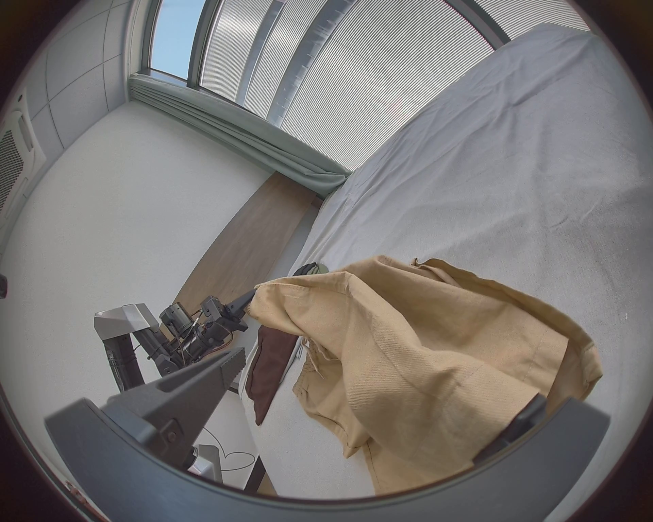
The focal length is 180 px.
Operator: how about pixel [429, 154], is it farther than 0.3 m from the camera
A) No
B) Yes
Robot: B
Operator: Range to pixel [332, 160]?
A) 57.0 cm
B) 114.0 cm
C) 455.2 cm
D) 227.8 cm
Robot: B
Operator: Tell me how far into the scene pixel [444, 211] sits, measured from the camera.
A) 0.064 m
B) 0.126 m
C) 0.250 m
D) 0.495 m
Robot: C
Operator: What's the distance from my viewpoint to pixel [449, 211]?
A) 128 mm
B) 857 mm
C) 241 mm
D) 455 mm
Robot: C
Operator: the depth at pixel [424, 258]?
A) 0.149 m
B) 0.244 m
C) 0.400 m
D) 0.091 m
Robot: B
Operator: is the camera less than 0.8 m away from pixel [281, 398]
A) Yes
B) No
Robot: A
